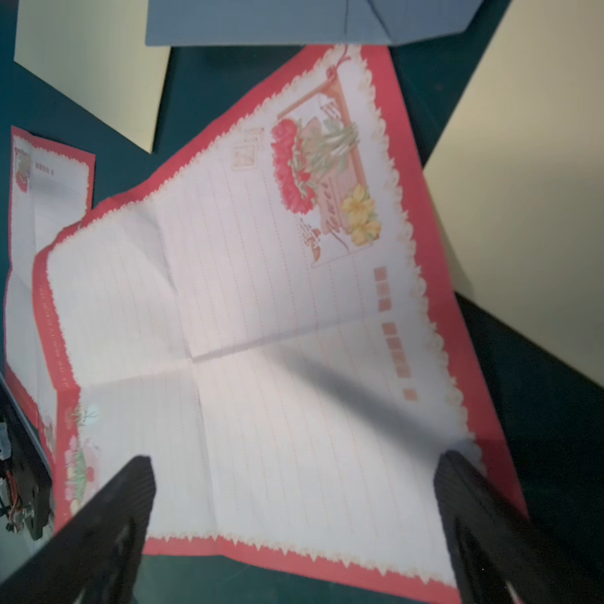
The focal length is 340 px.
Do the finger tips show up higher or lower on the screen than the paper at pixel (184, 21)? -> lower
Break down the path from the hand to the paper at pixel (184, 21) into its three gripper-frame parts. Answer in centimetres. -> left by 4.3 cm / up by 11.5 cm / forward by 10.2 cm
